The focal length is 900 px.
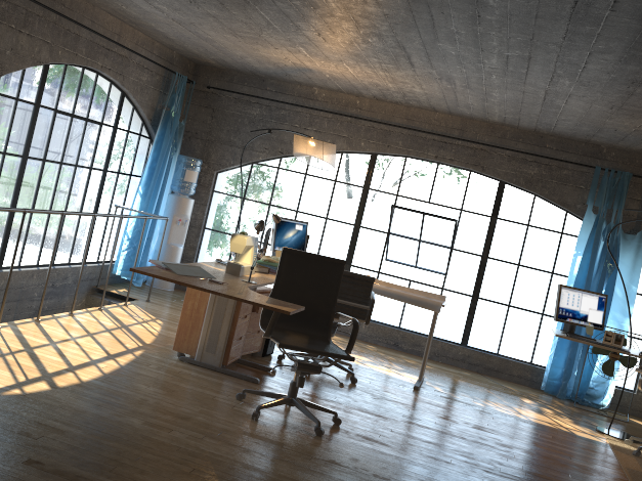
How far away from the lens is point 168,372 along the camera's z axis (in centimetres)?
605

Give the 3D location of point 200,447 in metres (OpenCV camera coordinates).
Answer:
(-0.61, 1.05, 4.62)

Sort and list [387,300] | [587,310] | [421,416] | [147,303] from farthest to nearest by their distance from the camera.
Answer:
[387,300] → [147,303] → [587,310] → [421,416]

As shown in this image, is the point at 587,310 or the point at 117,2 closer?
the point at 117,2

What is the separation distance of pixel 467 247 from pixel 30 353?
16761 millimetres

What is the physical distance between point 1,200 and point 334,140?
2493 cm

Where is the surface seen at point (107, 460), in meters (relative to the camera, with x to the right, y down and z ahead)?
(-0.97, 0.99, 4.08)

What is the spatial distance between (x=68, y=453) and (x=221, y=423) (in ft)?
4.18

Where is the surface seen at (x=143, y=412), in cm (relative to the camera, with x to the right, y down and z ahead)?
(-97, 95, 496)

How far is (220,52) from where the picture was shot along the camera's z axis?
8632 mm

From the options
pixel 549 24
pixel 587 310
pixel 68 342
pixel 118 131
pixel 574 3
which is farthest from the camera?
pixel 118 131

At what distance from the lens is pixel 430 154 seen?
9530 millimetres

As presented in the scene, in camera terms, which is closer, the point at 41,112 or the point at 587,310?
the point at 587,310

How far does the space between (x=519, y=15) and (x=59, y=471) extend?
3.12 metres

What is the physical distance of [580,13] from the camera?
438 cm

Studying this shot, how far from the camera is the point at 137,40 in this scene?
27.6 ft

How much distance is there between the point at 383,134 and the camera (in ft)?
31.6

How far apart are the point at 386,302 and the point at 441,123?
12.5 m

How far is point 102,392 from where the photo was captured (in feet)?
16.9

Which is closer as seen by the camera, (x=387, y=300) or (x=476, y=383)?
(x=476, y=383)

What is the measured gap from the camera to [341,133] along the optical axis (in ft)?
31.9

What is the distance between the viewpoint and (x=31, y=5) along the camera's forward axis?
256 inches

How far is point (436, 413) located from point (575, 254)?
118 inches
